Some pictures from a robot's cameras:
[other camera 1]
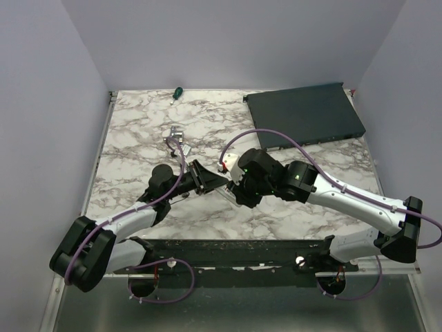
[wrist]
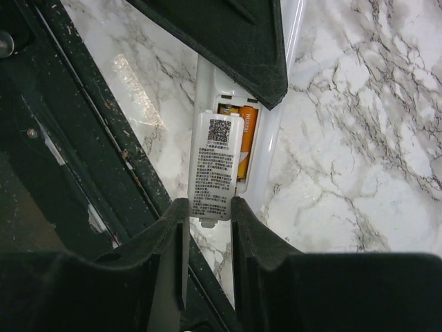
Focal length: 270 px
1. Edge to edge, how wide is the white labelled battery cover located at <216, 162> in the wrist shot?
2.3 cm
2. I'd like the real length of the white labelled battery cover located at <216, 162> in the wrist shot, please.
5.5 cm
